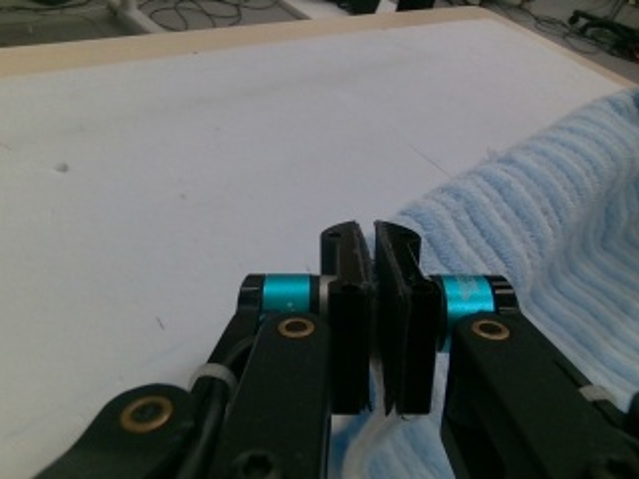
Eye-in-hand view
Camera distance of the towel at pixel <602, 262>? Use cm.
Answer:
22.6 cm
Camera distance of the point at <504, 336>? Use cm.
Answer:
6.9 cm
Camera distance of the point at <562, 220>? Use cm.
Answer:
18.2 cm
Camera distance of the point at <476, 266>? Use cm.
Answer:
16.3 cm
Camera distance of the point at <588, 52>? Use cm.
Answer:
261.5 cm
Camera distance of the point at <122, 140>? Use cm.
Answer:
22.7 cm
